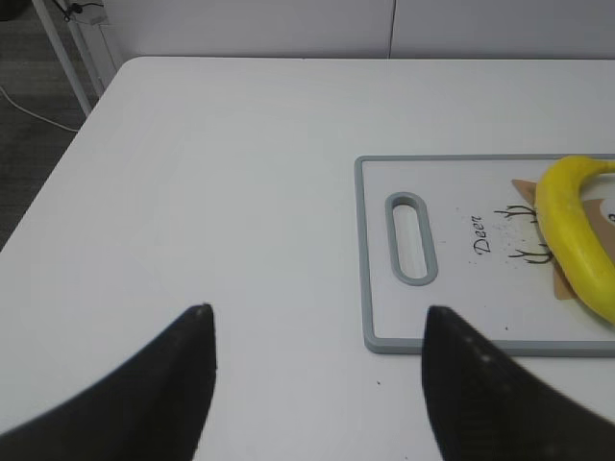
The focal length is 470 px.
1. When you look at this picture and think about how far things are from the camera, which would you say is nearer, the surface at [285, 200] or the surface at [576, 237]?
The surface at [576, 237].
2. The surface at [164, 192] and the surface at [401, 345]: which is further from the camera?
The surface at [164, 192].
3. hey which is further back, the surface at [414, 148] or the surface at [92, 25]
The surface at [92, 25].
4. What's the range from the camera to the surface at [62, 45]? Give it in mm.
1255 millimeters.
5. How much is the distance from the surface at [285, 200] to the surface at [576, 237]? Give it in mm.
260 millimeters.
